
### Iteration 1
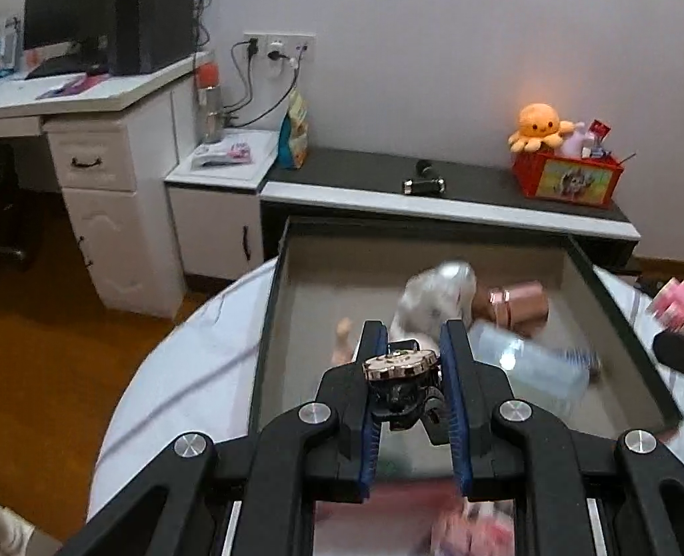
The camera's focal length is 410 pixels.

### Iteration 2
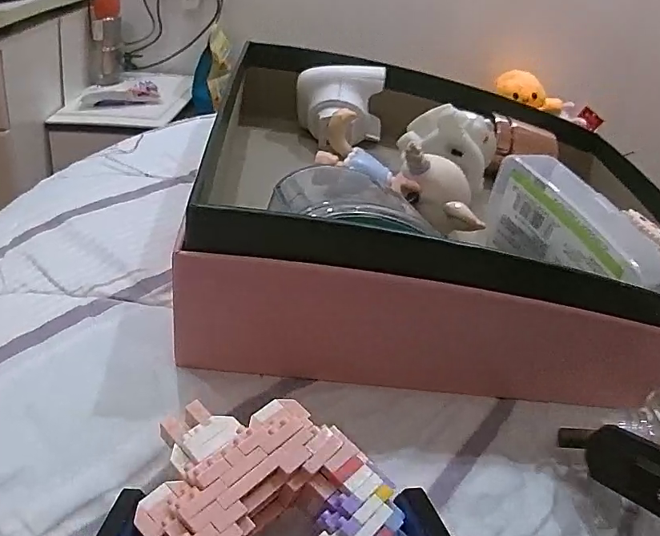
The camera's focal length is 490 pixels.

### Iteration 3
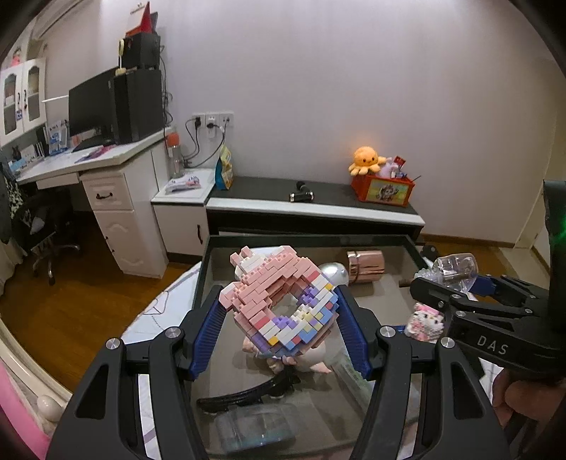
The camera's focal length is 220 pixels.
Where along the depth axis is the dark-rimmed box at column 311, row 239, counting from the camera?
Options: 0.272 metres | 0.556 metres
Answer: 0.272 metres
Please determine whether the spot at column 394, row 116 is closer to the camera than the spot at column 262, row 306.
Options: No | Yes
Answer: No
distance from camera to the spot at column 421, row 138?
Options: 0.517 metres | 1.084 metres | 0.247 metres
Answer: 1.084 metres
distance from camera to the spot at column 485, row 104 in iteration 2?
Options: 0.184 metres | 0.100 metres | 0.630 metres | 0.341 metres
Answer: 0.341 metres
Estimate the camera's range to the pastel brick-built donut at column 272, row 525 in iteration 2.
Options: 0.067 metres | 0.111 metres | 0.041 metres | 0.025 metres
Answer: 0.111 metres
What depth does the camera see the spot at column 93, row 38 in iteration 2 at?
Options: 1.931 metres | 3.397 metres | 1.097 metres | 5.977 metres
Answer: 1.097 metres
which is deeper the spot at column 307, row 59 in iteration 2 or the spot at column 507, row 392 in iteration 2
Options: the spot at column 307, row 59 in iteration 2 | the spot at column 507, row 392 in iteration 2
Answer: the spot at column 307, row 59 in iteration 2
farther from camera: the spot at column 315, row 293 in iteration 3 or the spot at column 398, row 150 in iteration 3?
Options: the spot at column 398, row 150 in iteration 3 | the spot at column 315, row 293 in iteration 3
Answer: the spot at column 398, row 150 in iteration 3
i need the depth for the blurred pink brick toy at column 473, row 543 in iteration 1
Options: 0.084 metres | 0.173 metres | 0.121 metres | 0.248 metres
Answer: 0.173 metres
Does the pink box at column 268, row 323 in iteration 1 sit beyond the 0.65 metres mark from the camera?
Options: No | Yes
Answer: No
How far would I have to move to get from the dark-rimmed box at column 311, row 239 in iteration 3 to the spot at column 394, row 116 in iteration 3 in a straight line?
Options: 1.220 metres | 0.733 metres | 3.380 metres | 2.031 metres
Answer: 1.220 metres
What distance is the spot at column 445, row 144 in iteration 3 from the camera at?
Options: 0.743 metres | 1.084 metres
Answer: 1.084 metres
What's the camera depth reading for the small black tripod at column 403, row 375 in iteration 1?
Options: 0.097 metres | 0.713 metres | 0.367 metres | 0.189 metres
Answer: 0.097 metres
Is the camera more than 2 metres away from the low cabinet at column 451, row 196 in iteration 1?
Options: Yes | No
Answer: No
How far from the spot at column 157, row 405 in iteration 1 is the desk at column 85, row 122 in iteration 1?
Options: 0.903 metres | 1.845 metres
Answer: 0.903 metres
